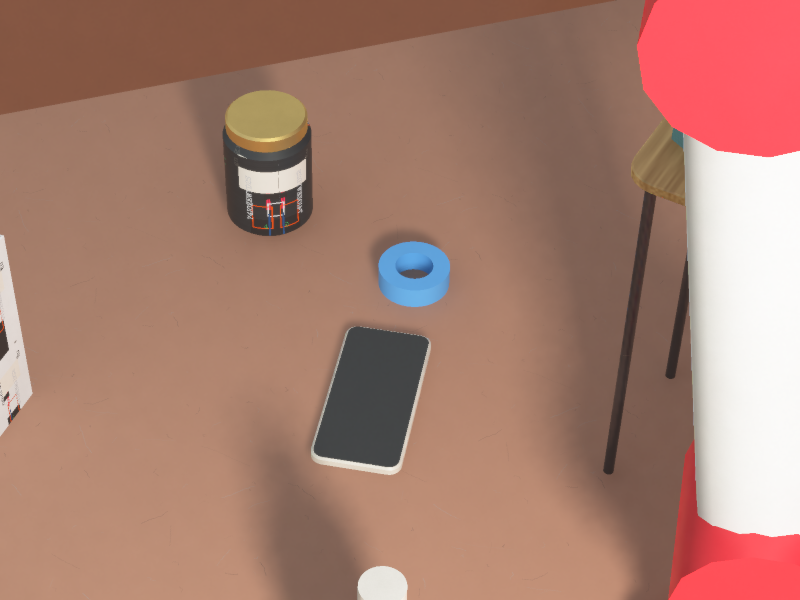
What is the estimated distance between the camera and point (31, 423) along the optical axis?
140.2cm

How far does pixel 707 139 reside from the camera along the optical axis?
2.732 feet

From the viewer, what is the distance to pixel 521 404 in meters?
1.426

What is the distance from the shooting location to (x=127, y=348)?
146.2 cm

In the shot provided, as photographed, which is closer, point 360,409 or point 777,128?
point 777,128

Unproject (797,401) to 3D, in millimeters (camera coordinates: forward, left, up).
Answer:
(968, -214, -55)

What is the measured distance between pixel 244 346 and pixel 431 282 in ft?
0.539

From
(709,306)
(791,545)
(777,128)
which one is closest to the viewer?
(777,128)

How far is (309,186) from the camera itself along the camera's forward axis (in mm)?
1549

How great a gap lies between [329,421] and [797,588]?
1.519 ft

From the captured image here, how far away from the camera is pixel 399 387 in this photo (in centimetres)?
142.6

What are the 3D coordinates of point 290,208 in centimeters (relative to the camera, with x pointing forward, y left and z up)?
(154.0, 9.4, 7.8)

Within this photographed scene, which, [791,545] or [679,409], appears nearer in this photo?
[791,545]

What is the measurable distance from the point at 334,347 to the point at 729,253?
60.7cm

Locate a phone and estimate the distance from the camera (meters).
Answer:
[371, 401], 1.414 meters

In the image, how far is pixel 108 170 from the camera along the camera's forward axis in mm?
1622

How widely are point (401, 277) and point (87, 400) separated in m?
0.278

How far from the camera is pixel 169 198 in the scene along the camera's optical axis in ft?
5.236
